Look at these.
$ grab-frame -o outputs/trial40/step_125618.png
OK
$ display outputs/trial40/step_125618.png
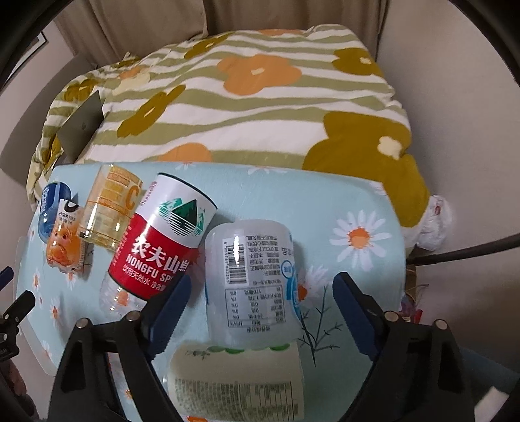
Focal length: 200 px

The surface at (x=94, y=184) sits 6 inches from the camera.
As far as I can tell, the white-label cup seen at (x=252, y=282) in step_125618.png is 4 inches from the camera.
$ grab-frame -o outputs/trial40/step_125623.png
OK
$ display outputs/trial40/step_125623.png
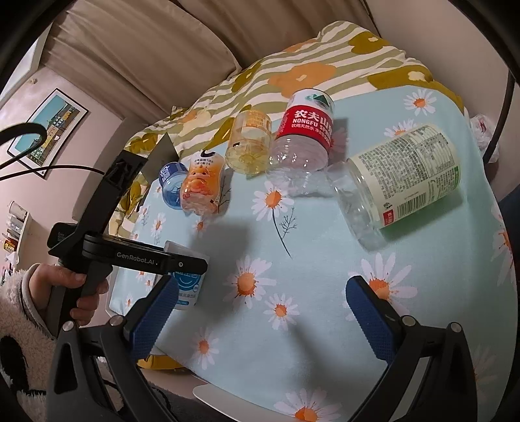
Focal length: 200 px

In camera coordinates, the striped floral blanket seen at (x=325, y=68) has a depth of 23 inches.
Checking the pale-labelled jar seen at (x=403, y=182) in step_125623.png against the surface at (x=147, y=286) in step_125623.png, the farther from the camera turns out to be the surface at (x=147, y=286) in step_125623.png.
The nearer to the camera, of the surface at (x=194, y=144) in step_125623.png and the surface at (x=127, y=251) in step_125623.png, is the surface at (x=127, y=251) in step_125623.png.
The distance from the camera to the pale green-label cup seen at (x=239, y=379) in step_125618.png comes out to 3 inches.
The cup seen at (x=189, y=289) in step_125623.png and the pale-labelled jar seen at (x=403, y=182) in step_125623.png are 9 inches apart.
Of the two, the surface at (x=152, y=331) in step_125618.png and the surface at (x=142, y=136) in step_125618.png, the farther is the surface at (x=142, y=136) in step_125618.png.
